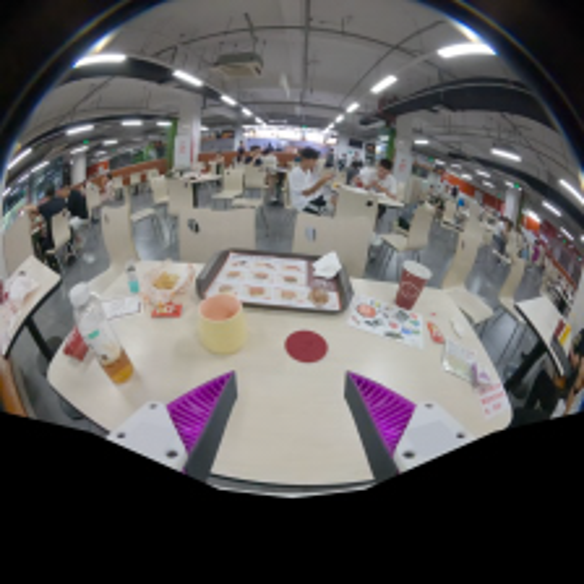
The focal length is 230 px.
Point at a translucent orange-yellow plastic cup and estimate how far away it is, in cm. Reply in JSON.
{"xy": [225, 324], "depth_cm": 39.3}
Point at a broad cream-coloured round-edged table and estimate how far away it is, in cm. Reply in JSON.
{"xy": [275, 418], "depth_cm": 33.1}
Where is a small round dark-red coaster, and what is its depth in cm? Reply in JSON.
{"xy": [306, 345], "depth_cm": 47.5}
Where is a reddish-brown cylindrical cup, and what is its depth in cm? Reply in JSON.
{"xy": [413, 282], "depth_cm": 55.9}
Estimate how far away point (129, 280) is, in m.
0.532
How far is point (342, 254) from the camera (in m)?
0.976
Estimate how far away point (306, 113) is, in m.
5.990
